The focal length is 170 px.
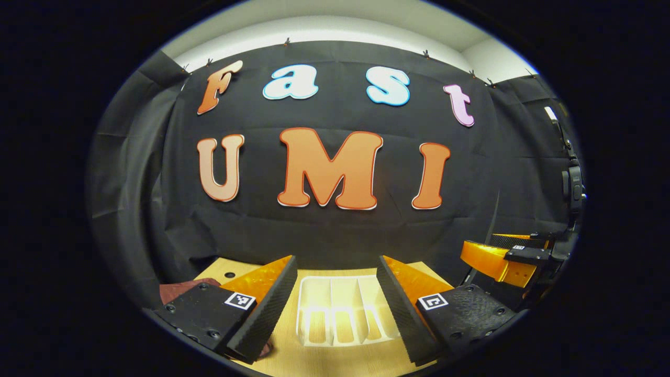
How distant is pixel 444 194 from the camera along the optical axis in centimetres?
54.0

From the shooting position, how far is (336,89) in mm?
429

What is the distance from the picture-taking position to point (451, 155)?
50.0 centimetres

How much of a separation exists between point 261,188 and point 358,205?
312mm

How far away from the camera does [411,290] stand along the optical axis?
3.08 inches

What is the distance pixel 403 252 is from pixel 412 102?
63.7 cm

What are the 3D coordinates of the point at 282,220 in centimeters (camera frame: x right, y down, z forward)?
(-17.2, 10.7, 52.7)

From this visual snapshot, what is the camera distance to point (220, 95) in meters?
0.404

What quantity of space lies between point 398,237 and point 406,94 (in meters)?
0.581

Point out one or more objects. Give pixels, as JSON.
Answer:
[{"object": "schoolbag", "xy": [180, 287]}, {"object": "table", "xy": [324, 361]}, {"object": "bookshelf", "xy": [335, 309]}]

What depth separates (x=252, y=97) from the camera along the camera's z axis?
1.378 feet

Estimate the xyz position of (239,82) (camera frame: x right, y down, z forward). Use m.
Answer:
(-0.341, -0.447, 0.401)

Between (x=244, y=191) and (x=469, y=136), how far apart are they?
0.892m

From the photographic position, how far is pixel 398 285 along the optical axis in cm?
8.6

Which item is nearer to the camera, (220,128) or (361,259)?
(220,128)

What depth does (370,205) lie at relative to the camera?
20.58 inches
